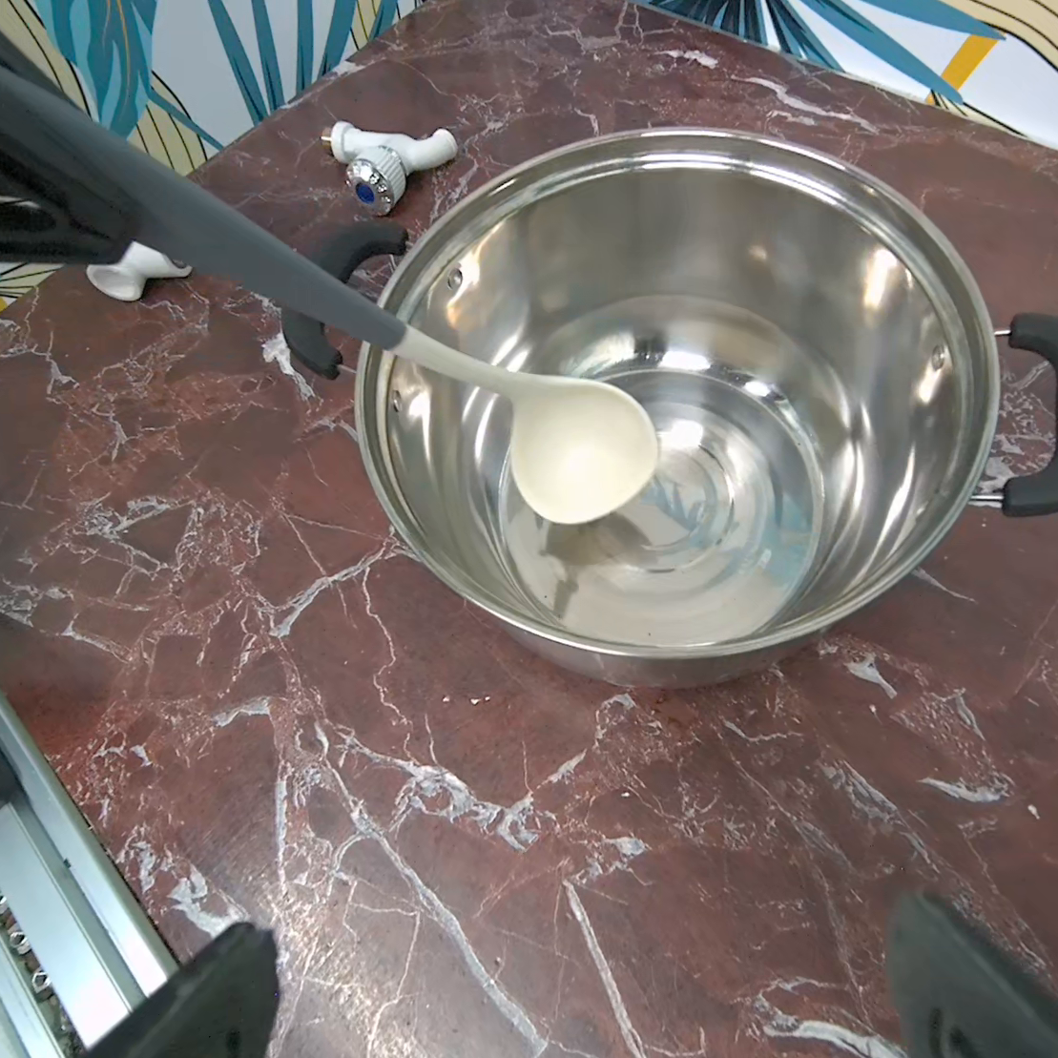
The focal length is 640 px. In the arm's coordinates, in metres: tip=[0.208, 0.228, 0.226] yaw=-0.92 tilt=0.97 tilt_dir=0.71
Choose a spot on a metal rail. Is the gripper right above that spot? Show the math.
Metal rail: at (36, 825)
Going straight down, the gripper lands at: (621, 937)
Gap right in the image ≈ -0.299 m
Gap up in the image ≈ 0.043 m
Image right, in the arm's axes = (cos(yaw), sin(yaw)) = (cos(-0.92), sin(-0.92)) = (0.606, -0.796)
Image up, in the arm's axes = (-sin(yaw), cos(yaw)) = (0.796, 0.606)
Move = gap right × image right + gap up × image up = -0.299 × (0.606, -0.796) + 0.043 × (0.796, 0.606) = (-0.147, 0.264) m
New position = tip + move = (0.208, 0.228) + (-0.147, 0.264) = (0.061, 0.492) m
Distance to move = √((-0.147)² + 0.264²) = 0.302 m
Lined up (within 0.02 m)? 0.302 ≥ 0.02, so no
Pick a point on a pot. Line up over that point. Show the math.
Pot: at (819, 298)
Going straight down, the gripper lands at: (621, 937)
Gap right in the image ≈ 0.107 m
Gap up in the image ≈ 0.266 m
Image right, in the arm's axes = (cos(yaw), sin(yaw)) = (cos(-0.92), sin(-0.92)) = (0.606, -0.796)
Image up, in the arm's axes = (-sin(yaw), cos(yaw)) = (0.796, 0.606)
Move = gap right × image right + gap up × image up = 0.107 × (0.606, -0.796) + 0.266 × (0.796, 0.606) = (0.277, 0.076) m
New position = tip + move = (0.208, 0.228) + (0.277, 0.076) = (0.485, 0.304) m
Distance to move = √(0.277² + 0.076²) = 0.287 m
Lined up already (within 0.02 m)? 0.287 ≥ 0.02, so no
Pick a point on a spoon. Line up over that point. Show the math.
Spoon: at (580, 445)
Going straight down, the gripper lands at: (621, 937)
Gap right in the image ≈ -0.016 m
Gap up in the image ≈ 0.207 m
Image right, in the arm's axes = (cos(yaw), sin(yaw)) = (cos(-0.92), sin(-0.92)) = (0.606, -0.796)
Image up, in the arm's axes = (-sin(yaw), cos(yaw)) = (0.796, 0.606)
Move = gap right × image right + gap up × image up = -0.016 × (0.606, -0.796) + 0.207 × (0.796, 0.606) = (0.155, 0.138) m
New position = tip + move = (0.208, 0.228) + (0.155, 0.138) = (0.363, 0.366) m
Distance to move = √(0.155² + 0.138²) = 0.208 m
Lined up already (within 0.02 m)? 0.208 ≥ 0.02, so no
